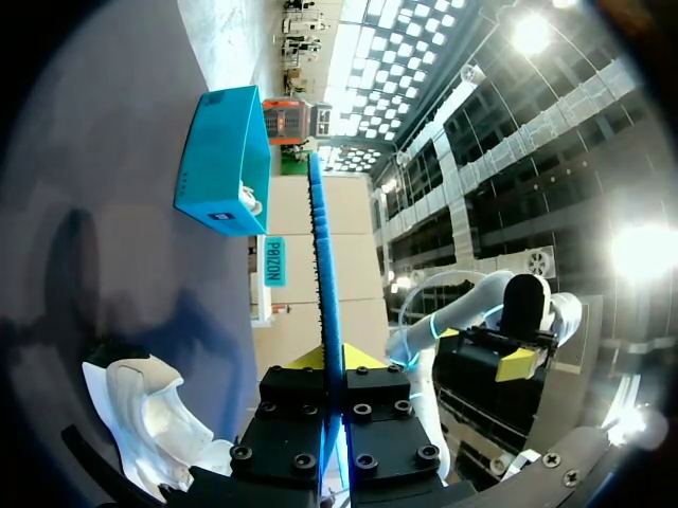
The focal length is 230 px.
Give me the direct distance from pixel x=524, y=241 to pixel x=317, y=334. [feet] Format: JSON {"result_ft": 14.7}
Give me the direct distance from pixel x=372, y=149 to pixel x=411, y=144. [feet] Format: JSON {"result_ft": 5.1}
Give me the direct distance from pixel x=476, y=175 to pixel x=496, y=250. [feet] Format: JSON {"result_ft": 6.0}
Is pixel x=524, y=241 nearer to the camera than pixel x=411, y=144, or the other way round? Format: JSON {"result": "pixel x=524, y=241"}
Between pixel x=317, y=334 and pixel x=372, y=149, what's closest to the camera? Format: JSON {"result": "pixel x=317, y=334"}
